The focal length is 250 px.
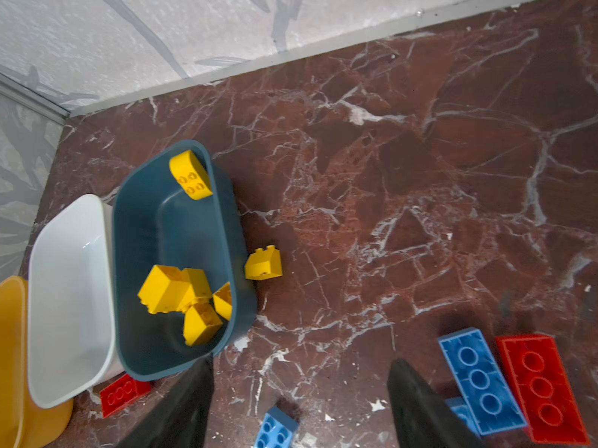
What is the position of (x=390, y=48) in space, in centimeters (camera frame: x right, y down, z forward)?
(11.4, -20.5, 31.7)

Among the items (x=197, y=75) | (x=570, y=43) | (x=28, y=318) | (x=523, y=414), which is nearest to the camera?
(x=523, y=414)

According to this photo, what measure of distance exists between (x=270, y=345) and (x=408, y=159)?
24.7 cm

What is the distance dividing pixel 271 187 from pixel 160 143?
246mm

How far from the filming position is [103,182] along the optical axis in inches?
18.59

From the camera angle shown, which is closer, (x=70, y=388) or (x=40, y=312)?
(x=70, y=388)

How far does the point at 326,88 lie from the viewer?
337 millimetres

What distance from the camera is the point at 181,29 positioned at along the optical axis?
1.290 ft

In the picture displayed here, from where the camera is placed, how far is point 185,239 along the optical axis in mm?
362

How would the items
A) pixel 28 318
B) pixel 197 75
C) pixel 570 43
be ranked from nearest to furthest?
1. pixel 570 43
2. pixel 28 318
3. pixel 197 75

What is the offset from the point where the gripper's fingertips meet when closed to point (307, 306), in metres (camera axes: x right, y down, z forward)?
(0.011, 0.035, 0.187)

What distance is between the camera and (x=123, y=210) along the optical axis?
0.346 meters

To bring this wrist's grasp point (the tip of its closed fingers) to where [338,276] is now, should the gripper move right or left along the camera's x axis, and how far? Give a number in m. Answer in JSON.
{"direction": "right", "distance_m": 0.044}

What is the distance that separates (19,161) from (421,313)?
0.839 metres

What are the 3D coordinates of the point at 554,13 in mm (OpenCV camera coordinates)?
(257, -199, 259)

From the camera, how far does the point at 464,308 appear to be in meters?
0.229

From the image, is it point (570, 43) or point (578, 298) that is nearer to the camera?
point (578, 298)

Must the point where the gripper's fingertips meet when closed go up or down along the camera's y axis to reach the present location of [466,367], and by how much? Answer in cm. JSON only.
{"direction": "down", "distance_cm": 5.8}

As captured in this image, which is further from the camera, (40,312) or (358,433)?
(40,312)

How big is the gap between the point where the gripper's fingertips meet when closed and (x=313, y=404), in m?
0.202

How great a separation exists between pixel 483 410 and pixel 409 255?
12.5cm

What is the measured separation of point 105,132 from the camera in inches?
20.00

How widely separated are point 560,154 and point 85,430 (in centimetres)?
64.6

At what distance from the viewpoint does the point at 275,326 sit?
0.288 metres

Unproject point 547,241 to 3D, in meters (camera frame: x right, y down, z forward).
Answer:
(0.214, 0.014, 0.219)

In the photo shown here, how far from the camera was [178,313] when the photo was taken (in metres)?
0.334

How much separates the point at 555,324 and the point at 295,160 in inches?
11.39
